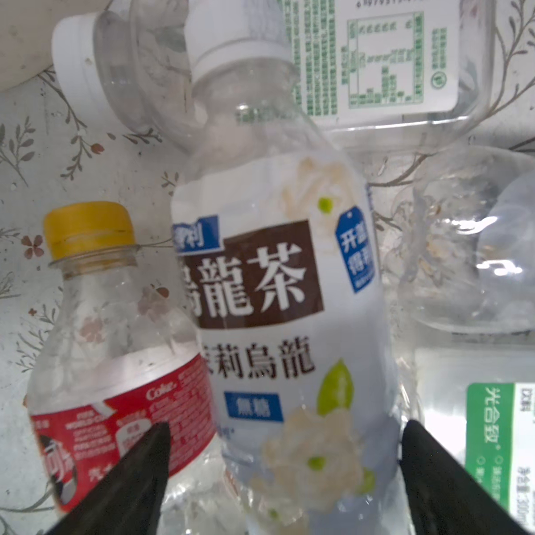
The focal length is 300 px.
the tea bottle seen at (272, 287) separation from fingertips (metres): 0.052
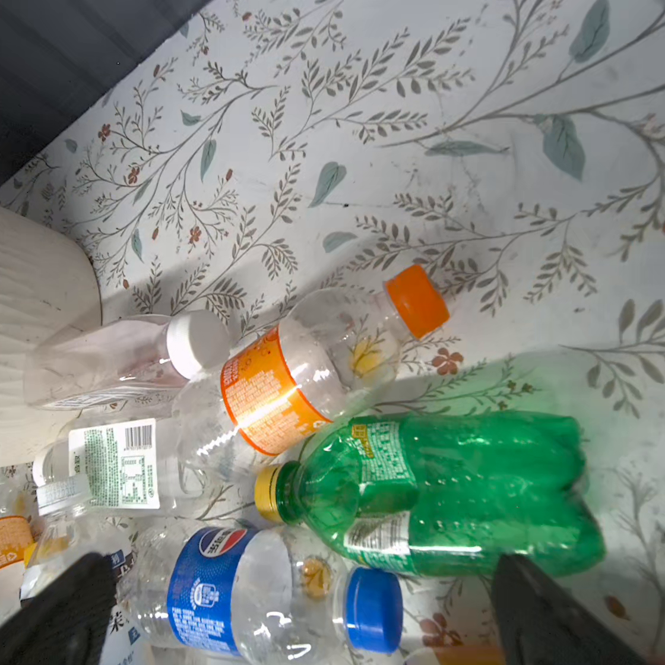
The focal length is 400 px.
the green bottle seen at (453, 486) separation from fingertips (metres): 0.098
